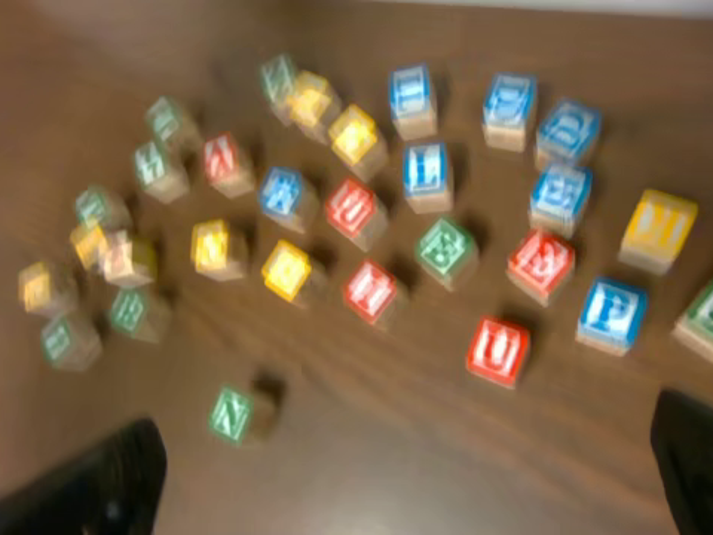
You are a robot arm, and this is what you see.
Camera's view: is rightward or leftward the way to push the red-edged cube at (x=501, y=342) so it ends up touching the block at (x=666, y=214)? rightward
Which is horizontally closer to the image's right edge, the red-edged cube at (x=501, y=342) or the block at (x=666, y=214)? the block
